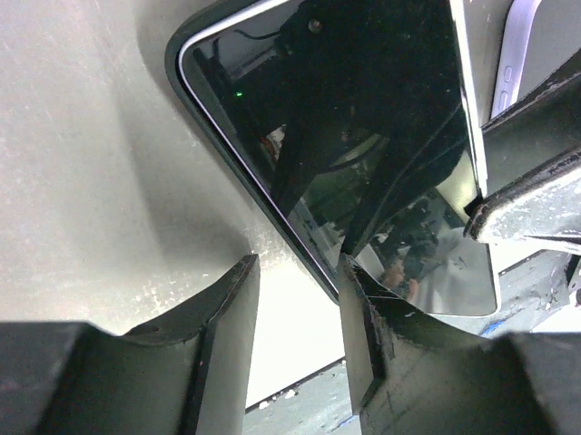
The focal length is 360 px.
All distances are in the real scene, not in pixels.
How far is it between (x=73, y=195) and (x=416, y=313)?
4.03 inches

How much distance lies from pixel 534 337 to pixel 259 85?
0.10 m

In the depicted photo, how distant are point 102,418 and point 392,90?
105 mm

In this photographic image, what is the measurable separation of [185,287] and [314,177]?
67 millimetres

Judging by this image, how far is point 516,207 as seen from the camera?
9.8 cm

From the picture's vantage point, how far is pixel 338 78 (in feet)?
0.35

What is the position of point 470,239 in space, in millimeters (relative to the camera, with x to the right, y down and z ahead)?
(69, 8, 138)

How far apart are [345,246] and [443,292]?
0.175 ft

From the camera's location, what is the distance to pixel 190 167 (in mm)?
120

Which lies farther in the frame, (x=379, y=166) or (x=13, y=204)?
(x=379, y=166)

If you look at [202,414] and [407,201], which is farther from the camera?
[407,201]

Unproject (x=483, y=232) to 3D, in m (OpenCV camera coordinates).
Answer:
(0.056, 0.004, 0.104)

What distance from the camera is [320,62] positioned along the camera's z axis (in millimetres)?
104

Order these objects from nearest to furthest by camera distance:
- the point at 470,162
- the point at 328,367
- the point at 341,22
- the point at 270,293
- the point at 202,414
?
the point at 202,414, the point at 341,22, the point at 470,162, the point at 270,293, the point at 328,367

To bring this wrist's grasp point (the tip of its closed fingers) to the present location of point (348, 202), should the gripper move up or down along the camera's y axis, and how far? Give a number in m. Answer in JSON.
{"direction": "up", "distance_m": 0.025}

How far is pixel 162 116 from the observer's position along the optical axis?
10.8 cm

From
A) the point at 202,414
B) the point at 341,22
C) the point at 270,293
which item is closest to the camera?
the point at 202,414

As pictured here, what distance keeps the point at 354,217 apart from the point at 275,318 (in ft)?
0.23

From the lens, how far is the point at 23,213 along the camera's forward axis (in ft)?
0.33

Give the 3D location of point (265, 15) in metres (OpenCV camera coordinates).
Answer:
(-0.008, -0.055, 0.095)

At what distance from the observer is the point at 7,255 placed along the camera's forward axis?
104 mm

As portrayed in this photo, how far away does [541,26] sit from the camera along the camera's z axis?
7.00 inches

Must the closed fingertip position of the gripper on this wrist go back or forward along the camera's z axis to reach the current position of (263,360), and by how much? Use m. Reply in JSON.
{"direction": "forward", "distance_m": 0.035}

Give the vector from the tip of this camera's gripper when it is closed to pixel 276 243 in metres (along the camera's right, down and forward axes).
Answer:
(-0.009, -0.008, 0.005)

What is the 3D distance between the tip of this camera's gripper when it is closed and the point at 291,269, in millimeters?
17

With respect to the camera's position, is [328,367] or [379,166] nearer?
[379,166]

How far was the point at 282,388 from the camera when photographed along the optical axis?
20.4 cm
